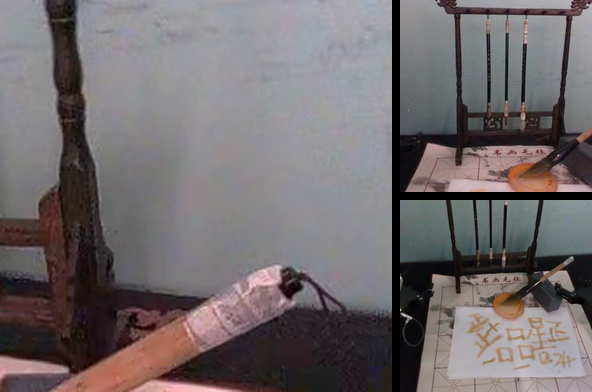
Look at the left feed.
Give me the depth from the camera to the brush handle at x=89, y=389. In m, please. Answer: It's about 0.219 m away.
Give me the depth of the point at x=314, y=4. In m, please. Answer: It's about 0.371 m away.
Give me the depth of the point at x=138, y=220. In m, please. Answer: It's about 0.448 m away.
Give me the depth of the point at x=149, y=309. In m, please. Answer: It's about 0.438 m away.
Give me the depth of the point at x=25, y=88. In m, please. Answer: It's about 0.422 m away.
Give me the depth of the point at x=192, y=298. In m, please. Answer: It's about 0.455 m away.
